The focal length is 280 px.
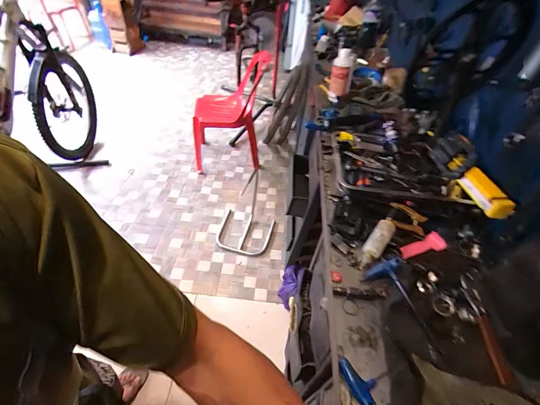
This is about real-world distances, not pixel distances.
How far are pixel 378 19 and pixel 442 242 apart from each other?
4.343ft

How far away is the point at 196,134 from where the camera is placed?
7.373ft

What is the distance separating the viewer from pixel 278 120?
2.564 meters

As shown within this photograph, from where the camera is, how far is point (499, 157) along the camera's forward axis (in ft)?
2.243

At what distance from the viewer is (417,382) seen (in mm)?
497

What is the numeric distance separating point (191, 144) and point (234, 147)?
34.8cm

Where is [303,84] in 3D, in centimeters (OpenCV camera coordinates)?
(25.9, -92.0, 220.5)

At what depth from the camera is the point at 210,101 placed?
6.795ft

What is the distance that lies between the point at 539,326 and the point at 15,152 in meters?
0.767

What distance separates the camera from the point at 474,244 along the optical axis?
0.707 metres

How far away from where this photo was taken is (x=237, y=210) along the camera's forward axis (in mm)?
1958

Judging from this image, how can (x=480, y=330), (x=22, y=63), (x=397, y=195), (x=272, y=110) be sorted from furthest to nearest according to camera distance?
1. (x=272, y=110)
2. (x=22, y=63)
3. (x=397, y=195)
4. (x=480, y=330)

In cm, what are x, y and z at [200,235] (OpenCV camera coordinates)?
(-43.2, 20.6, 175.6)

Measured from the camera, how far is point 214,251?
1.669 m

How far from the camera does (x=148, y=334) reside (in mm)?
241

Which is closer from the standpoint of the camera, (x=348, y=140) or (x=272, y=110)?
(x=348, y=140)

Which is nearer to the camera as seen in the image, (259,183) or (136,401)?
(136,401)

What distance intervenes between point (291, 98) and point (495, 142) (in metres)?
1.920

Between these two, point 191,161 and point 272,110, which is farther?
point 272,110

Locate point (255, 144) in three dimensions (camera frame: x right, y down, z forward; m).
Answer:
(-0.121, -0.470, 2.300)

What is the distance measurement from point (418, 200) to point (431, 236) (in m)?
0.099

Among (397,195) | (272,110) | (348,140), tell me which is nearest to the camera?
(397,195)

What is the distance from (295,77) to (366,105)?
1441mm
